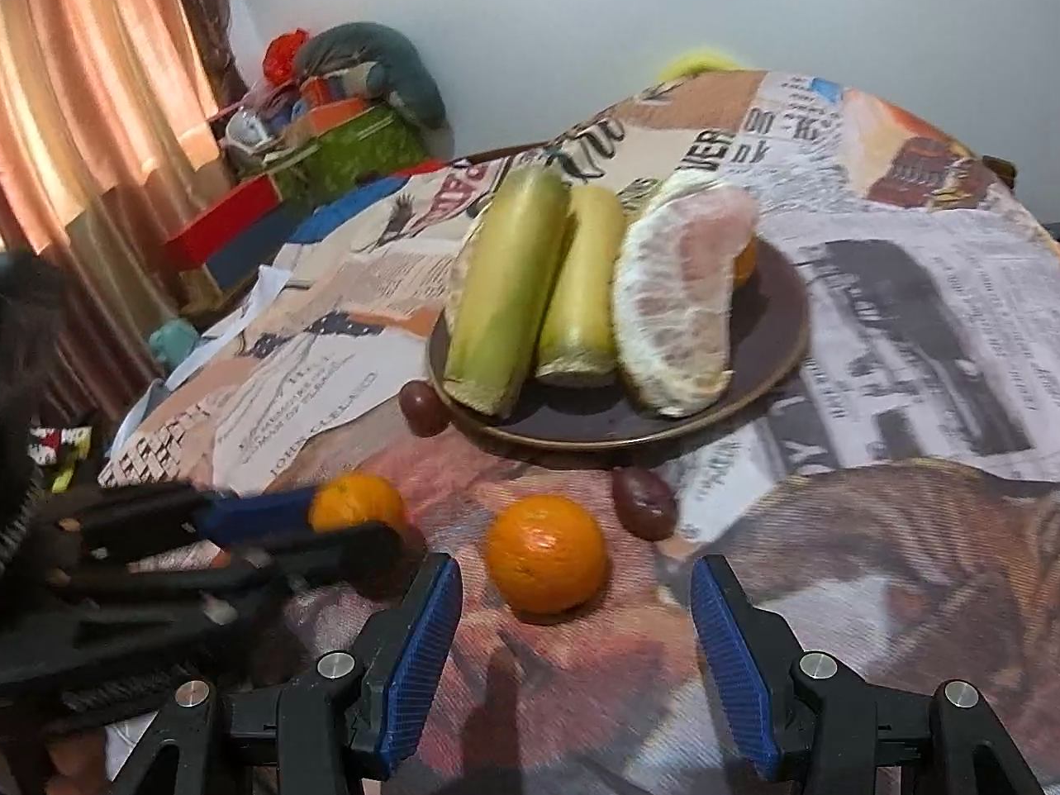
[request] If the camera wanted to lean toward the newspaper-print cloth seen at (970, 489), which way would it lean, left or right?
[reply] right
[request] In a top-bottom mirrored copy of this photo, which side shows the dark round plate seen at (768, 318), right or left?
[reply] right
